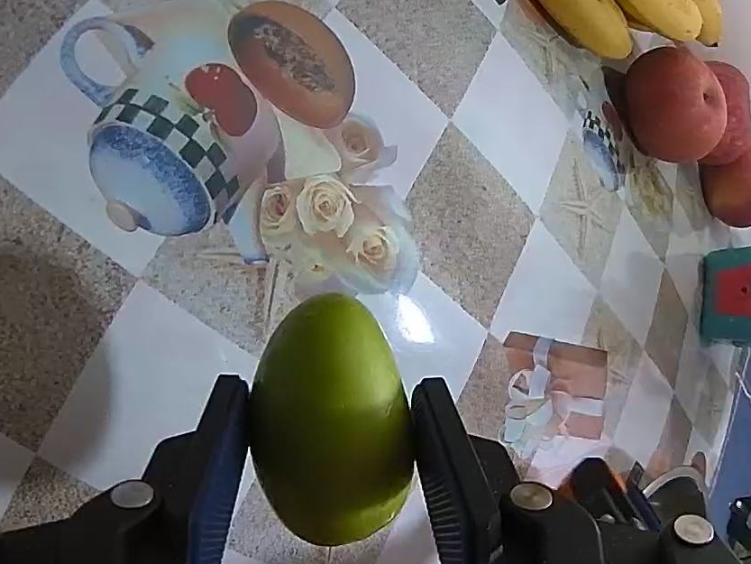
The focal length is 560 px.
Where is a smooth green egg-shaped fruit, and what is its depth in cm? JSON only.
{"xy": [332, 450], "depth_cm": 9.9}
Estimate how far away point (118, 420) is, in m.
0.149
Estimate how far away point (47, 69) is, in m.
0.144
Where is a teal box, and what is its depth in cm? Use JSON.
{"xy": [747, 283], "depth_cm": 32.4}
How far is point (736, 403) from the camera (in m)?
0.409
